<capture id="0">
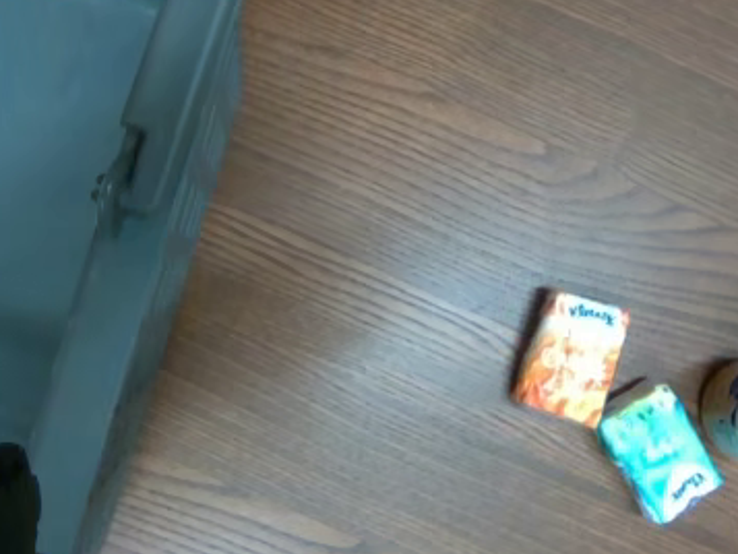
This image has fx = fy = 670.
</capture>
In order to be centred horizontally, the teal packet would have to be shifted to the left.
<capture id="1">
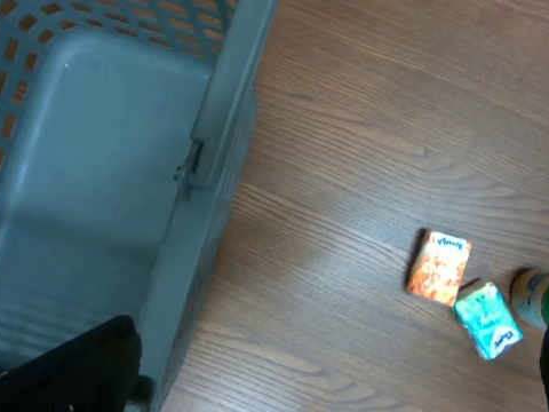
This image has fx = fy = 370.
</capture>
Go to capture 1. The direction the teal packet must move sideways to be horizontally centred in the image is left.
